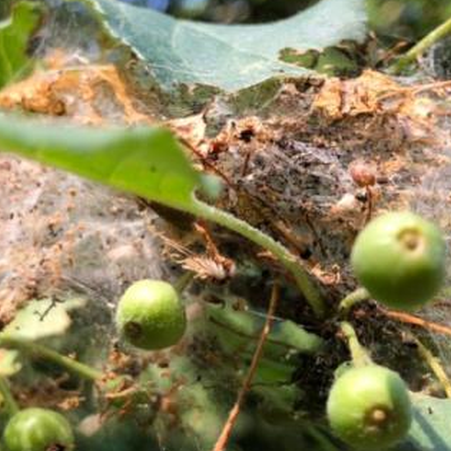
The green unripe fruit at x=400, y=259 and the fruit stem at x=246, y=381: which is further from the camera? Reply in plain English.
Checking the green unripe fruit at x=400, y=259 against the fruit stem at x=246, y=381, the farther from the camera turns out to be the fruit stem.

Not the length, the width: how wide is the green unripe fruit at x=400, y=259 in m? Reply in plain English.
The estimated width of the green unripe fruit at x=400, y=259 is 0.012 m.

Please give distance of the fruit stem at x=246, y=381 from the green unripe fruit at x=400, y=259. Use m. Reply in plain English.
From the fruit stem at x=246, y=381 to the green unripe fruit at x=400, y=259 it is 0.042 m.

